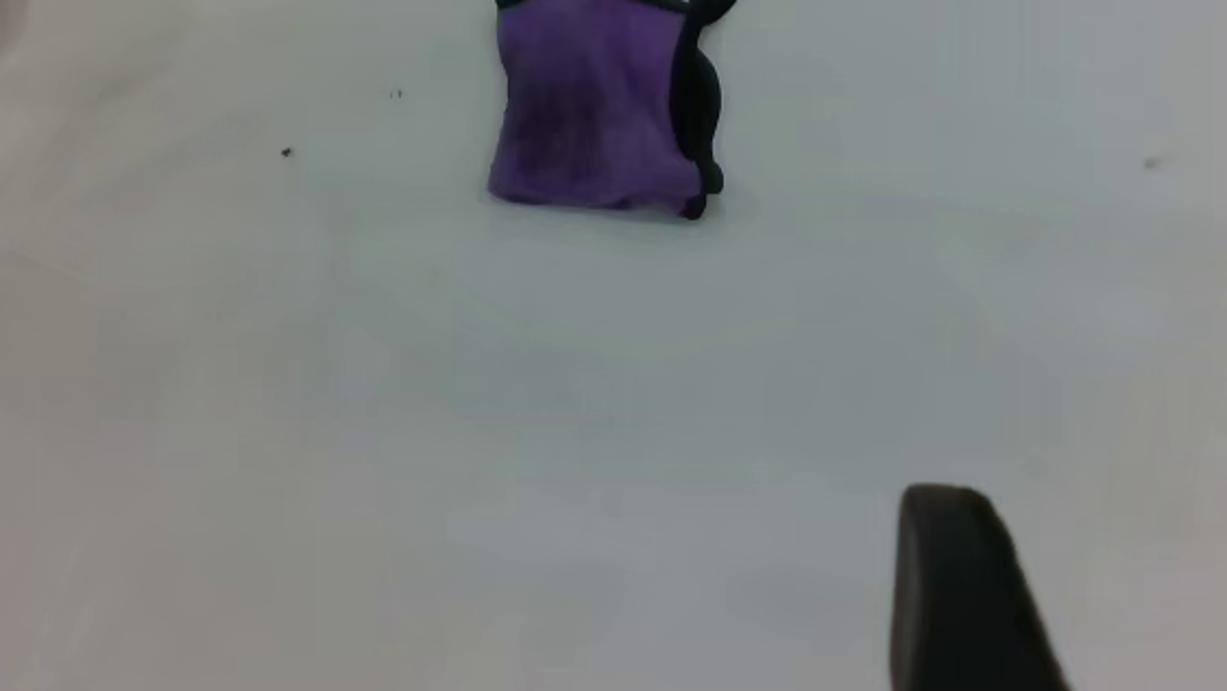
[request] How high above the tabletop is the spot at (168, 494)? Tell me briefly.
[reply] It's 0.000 meters up.
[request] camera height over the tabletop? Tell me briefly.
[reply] The camera is at 0.476 meters.
